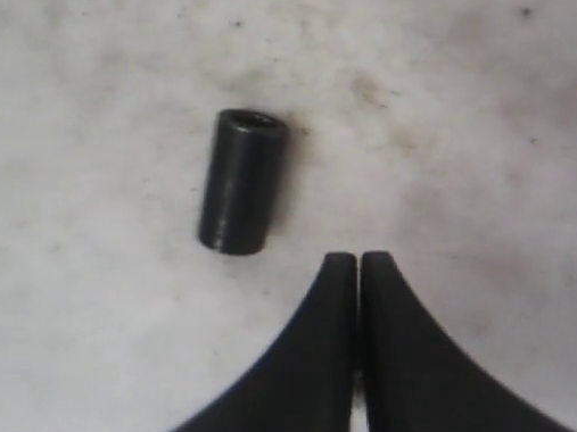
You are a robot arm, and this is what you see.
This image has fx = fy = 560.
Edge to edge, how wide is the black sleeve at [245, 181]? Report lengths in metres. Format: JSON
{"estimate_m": 0.018}
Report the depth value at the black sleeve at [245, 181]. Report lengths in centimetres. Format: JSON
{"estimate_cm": 13.7}
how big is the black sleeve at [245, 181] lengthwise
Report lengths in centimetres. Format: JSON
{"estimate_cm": 3.7}
